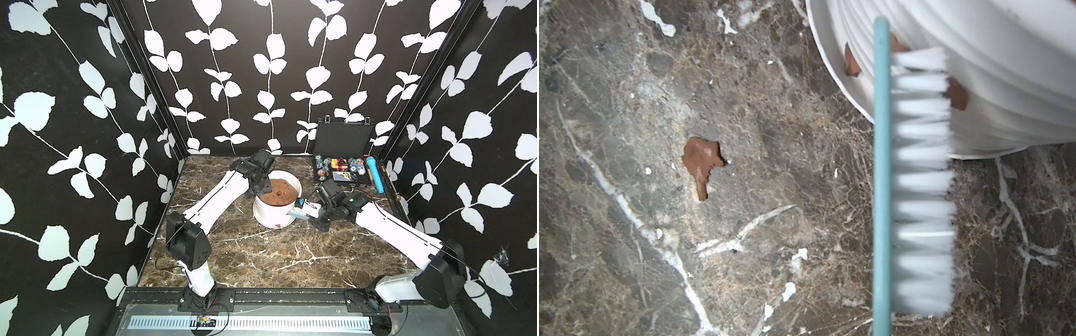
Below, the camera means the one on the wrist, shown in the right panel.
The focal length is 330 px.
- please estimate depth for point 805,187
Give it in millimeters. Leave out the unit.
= 238
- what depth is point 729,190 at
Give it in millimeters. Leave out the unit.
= 244
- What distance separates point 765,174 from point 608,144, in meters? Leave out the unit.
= 0.105
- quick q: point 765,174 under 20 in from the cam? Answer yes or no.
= yes
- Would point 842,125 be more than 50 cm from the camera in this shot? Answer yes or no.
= no
